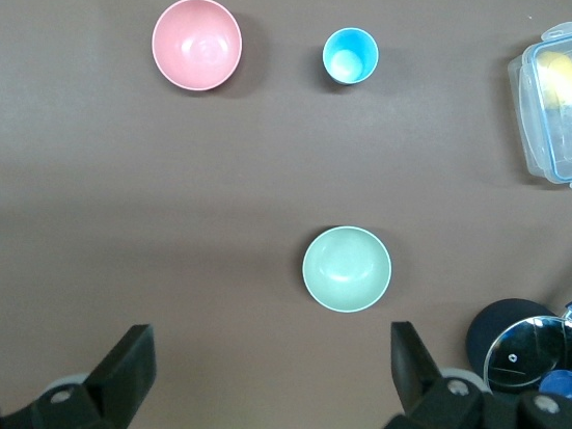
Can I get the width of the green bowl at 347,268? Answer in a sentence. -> The real-world width of the green bowl at 347,268 is close to 14 centimetres.
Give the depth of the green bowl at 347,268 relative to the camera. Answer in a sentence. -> Seen from the camera, the green bowl at 347,268 lies at a depth of 65 centimetres.
